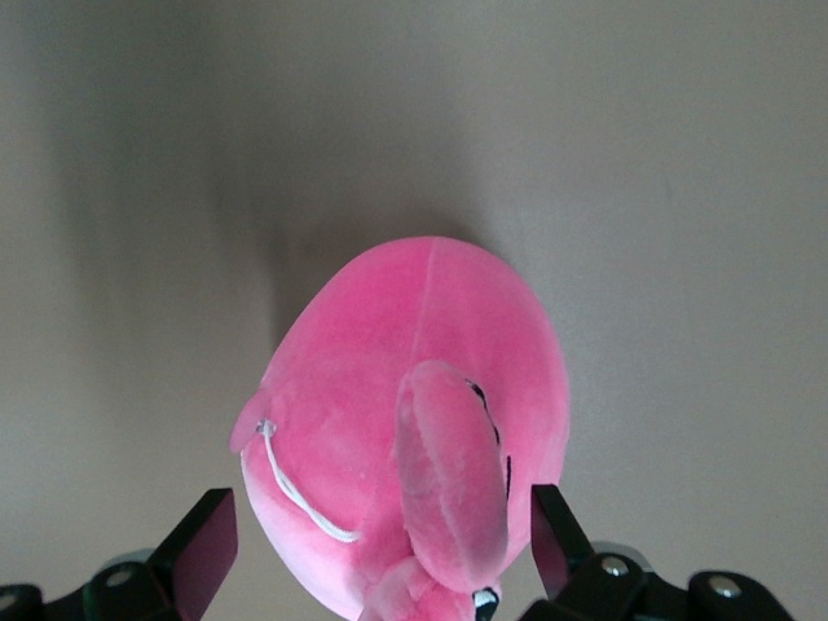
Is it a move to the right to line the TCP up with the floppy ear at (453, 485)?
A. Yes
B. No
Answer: A
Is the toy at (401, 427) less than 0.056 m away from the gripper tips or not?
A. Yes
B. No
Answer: A
